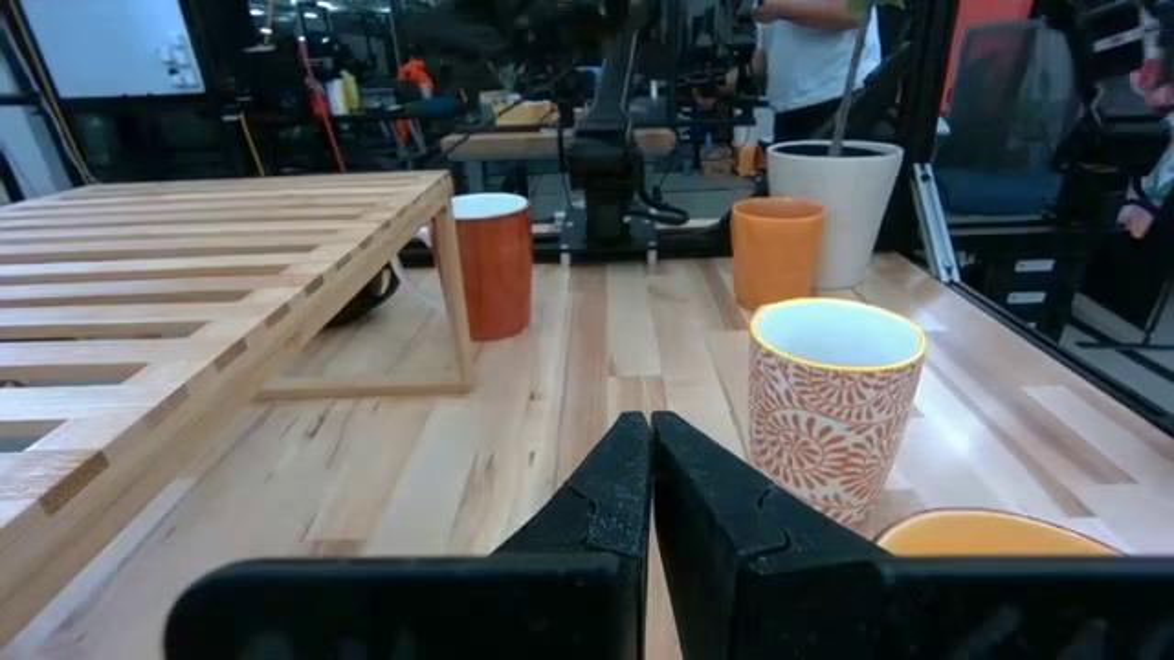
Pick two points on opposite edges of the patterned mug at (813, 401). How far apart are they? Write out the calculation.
Physical size ≈ 8.1 cm
Edge pixels: (751, 384), (903, 427)
Apparent size = √((903 − 751)² + (427 − 384)²) = 158 px
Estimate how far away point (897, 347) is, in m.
0.33
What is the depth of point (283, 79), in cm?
454.3
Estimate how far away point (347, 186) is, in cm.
39.0
